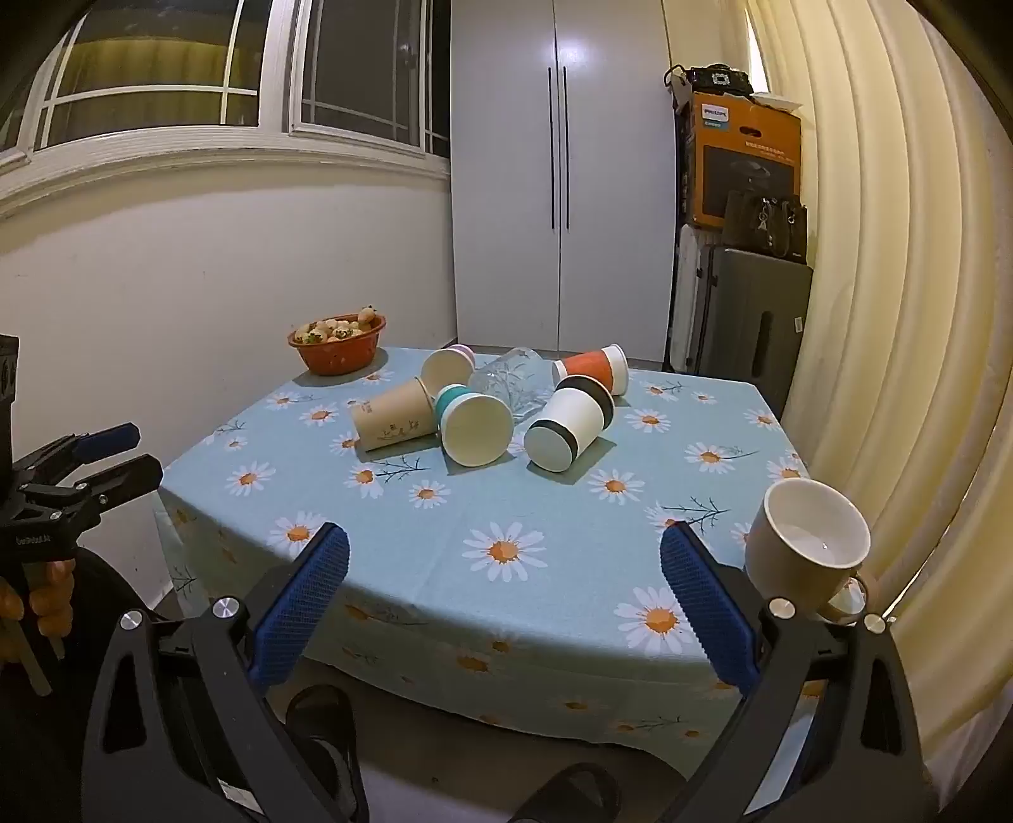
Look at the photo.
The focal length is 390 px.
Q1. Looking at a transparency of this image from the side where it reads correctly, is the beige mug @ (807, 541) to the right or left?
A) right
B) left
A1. A) right

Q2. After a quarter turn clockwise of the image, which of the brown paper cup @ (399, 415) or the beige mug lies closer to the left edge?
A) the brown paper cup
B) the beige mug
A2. B) the beige mug

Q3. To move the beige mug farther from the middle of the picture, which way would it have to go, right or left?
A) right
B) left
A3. A) right

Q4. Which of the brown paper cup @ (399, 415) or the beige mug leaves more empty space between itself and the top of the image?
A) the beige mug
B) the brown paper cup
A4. A) the beige mug

